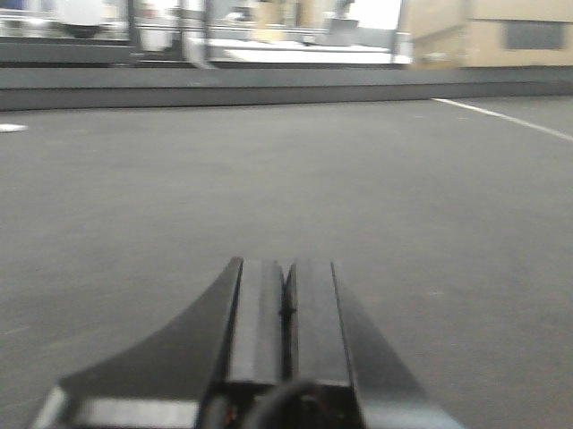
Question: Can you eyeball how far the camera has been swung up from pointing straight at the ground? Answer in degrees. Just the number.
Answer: 65

